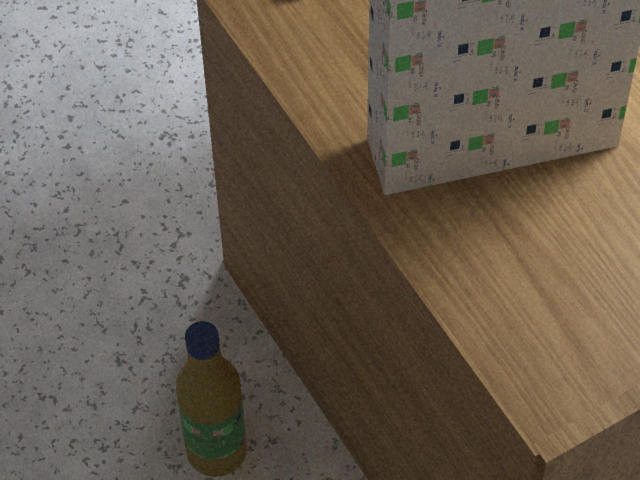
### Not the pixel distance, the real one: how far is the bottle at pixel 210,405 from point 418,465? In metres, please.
0.20

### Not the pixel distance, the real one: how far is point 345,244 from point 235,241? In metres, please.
0.36

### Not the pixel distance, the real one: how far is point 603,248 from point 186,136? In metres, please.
0.72

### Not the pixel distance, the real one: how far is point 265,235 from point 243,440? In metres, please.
0.21

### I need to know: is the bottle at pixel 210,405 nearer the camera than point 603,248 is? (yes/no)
no

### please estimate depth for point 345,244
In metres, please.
1.59

